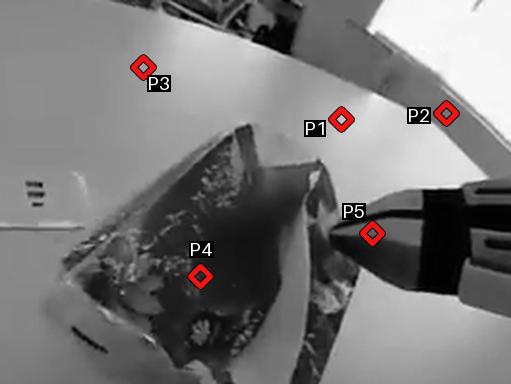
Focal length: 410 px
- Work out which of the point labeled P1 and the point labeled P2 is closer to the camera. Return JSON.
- {"result": "point labeled P1"}
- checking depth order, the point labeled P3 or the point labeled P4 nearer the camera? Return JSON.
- {"result": "point labeled P4"}
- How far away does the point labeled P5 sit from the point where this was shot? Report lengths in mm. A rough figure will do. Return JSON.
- {"result_mm": 171}
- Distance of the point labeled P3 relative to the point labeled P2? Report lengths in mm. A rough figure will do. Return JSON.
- {"result_mm": 2132}
